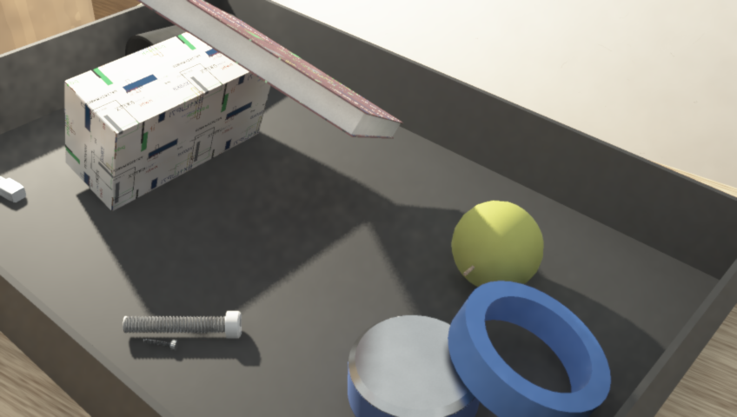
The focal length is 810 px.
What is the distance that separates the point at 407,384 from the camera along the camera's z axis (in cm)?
49.0

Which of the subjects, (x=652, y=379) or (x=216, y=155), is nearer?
(x=652, y=379)

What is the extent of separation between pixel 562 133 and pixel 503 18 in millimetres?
399

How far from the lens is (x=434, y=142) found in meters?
0.764

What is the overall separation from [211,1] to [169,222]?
0.322 metres

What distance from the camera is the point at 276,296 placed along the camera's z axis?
0.595 m

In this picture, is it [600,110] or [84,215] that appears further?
[600,110]

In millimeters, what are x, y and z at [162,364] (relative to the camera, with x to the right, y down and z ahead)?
(-137, 104, 541)

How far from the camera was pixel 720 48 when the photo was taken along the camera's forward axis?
896 mm

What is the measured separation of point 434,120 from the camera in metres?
0.750

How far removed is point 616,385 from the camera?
54.0 centimetres

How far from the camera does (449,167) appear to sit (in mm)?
733

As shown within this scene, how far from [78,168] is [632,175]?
44.8 centimetres

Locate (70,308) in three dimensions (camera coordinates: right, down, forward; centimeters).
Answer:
(-21.2, 7.2, 57.8)

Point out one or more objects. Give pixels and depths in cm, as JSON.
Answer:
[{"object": "bolt", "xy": [163, 343], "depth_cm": 54.9}, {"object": "can", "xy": [407, 372], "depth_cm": 49.7}, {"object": "box", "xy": [157, 116], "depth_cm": 62.3}]

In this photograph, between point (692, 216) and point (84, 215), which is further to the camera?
point (84, 215)

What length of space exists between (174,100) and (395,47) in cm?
54.9

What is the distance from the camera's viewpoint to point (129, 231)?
64.7 centimetres
